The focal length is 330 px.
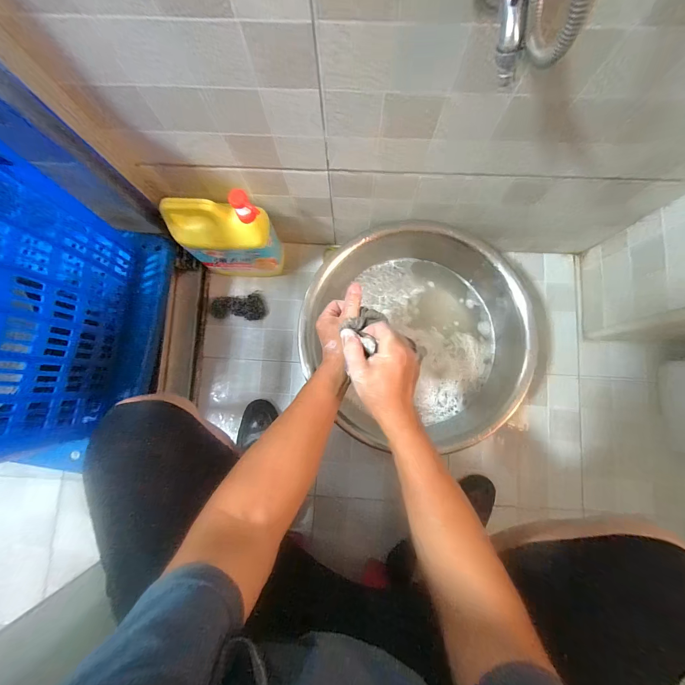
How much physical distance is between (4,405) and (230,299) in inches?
17.57

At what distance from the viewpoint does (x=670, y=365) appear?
2.486 feet

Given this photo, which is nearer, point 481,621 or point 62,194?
point 481,621

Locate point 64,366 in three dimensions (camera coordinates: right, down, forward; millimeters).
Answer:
(-414, 35, 495)

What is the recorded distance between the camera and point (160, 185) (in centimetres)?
62.4

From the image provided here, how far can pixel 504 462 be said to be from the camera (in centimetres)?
75.5

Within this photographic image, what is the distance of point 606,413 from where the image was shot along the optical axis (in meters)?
0.773

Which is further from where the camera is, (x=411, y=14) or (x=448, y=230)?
(x=448, y=230)

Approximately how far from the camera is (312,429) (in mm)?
419

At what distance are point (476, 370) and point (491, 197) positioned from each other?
35.0 cm

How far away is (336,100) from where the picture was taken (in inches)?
16.29

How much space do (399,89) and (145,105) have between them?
33.0 centimetres

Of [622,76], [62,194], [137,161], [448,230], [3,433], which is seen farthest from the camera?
[448,230]

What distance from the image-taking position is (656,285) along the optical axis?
608mm

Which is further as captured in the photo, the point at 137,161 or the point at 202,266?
the point at 202,266

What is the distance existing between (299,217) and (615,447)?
87.7 cm

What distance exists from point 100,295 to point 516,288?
757mm

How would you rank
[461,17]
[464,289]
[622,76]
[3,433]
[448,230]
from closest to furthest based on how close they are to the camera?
[461,17] < [622,76] < [3,433] < [448,230] < [464,289]

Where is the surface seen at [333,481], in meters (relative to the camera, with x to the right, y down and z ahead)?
(-0.021, 0.325, 0.775)

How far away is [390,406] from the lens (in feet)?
1.347

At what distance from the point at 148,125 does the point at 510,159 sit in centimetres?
53.1

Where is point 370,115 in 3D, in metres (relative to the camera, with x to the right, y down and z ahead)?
(0.037, -0.297, 0.435)

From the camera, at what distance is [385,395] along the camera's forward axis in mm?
413
